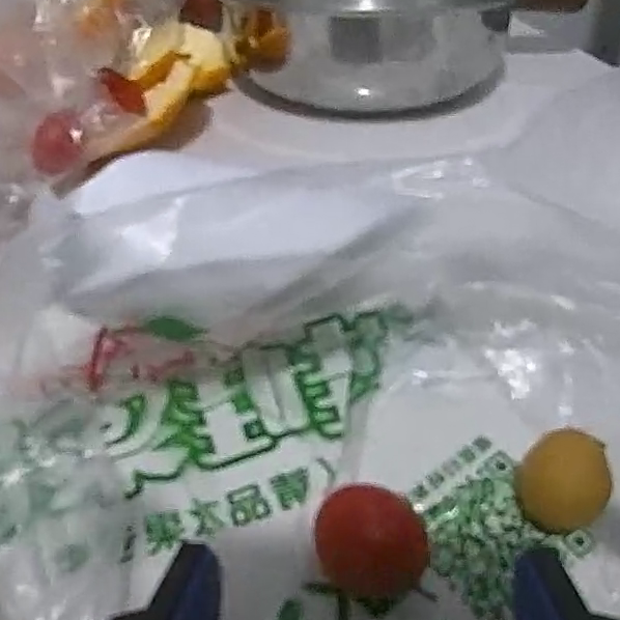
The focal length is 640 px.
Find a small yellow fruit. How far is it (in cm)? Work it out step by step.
Position in the image: (563, 482)
Edges: (515, 492), (610, 469)
Apparent size = sqrt((610 - 515)^2 + (492 - 469)^2) = 98 px
Real size ≈ 2.5 cm
Depth = focal length * real size / apparent size = 640 * 2.5 / 98 = 16.3 cm
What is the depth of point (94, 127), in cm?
24.3
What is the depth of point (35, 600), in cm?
14.7
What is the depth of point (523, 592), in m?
0.112
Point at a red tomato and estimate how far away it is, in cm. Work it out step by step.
Position in the image: (367, 534)
Edges: (314, 541), (427, 541)
Apparent size = 427 - 314 = 113 px
Real size ≈ 2.6 cm
Depth = focal length * real size / apparent size = 640 * 2.6 / 113 = 14.7 cm
